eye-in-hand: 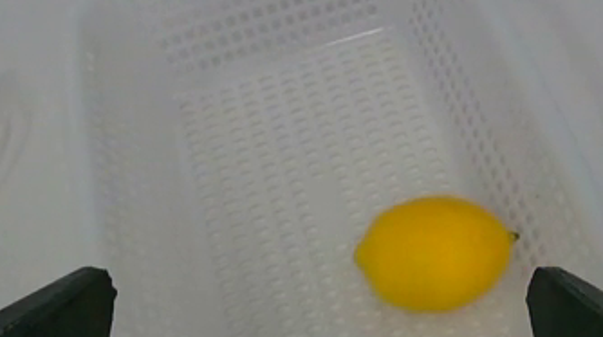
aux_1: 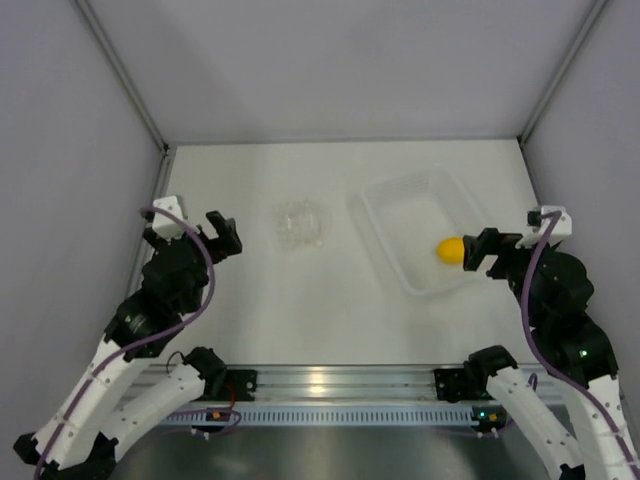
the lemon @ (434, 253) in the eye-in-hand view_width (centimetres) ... 7.9
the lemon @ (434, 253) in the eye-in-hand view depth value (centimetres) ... 40.1
